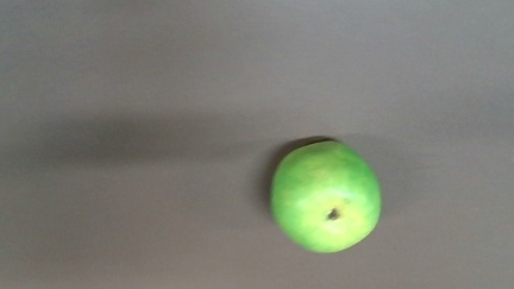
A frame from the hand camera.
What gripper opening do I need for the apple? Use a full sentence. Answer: The apple has a width of 76 millimeters.
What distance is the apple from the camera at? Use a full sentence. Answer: The distance from the camera to the apple is 312 millimeters.
